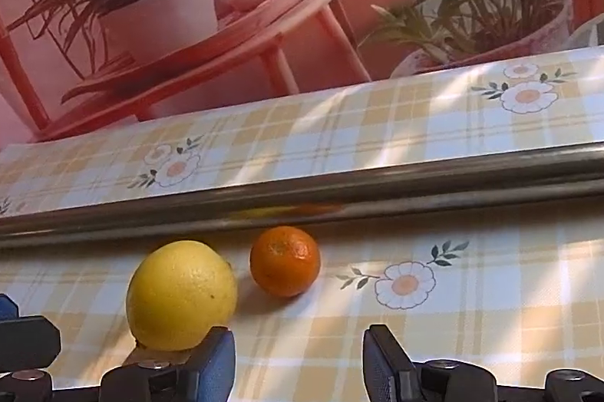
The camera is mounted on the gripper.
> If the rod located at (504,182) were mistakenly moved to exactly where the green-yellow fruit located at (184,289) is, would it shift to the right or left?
left
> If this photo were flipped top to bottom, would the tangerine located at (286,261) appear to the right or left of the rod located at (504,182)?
left
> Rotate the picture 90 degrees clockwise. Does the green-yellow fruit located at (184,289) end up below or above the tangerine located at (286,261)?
above
